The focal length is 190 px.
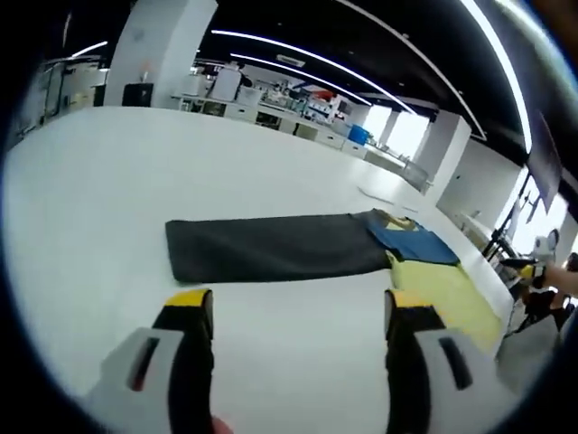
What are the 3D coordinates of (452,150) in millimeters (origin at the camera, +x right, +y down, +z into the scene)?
(3745, -1482, 3249)

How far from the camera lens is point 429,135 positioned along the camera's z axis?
147.60 inches

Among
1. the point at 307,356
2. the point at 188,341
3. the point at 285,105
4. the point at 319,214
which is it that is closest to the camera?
the point at 188,341

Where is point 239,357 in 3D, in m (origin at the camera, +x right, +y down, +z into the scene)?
(-0.044, 0.111, 0.109)

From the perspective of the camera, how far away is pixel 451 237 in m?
0.560

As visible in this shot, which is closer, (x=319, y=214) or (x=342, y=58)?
(x=319, y=214)

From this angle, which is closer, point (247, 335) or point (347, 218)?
point (247, 335)

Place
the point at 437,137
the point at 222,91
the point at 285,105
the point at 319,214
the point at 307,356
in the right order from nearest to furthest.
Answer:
the point at 307,356 → the point at 319,214 → the point at 222,91 → the point at 437,137 → the point at 285,105

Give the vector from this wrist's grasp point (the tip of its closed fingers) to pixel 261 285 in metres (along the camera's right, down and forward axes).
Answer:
(-0.033, 0.022, 0.054)

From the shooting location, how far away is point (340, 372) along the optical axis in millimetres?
118

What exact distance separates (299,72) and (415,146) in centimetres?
467.3

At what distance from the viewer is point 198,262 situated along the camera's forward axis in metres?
0.168

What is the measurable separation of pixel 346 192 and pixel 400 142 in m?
6.643

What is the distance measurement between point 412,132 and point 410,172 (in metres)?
3.726

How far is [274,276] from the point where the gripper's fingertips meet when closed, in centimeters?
7.3

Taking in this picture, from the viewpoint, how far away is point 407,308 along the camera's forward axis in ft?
0.274

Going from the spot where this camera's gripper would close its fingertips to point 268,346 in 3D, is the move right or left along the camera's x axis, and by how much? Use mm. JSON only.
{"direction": "left", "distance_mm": 21}

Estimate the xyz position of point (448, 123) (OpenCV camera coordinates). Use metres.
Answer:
(3.695, -2.167, 3.157)

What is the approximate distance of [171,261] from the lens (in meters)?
0.154

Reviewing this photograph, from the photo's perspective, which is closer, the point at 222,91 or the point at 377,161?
the point at 222,91

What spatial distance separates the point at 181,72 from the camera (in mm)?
1747

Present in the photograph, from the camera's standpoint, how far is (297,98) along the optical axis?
5570mm

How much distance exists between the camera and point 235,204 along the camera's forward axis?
27.6 cm

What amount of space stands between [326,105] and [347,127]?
3.867 metres

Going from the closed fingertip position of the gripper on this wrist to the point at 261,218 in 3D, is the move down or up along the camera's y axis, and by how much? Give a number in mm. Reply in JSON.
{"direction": "up", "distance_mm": 42}

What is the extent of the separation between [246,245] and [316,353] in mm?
140

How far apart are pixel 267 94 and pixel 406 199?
5.954m
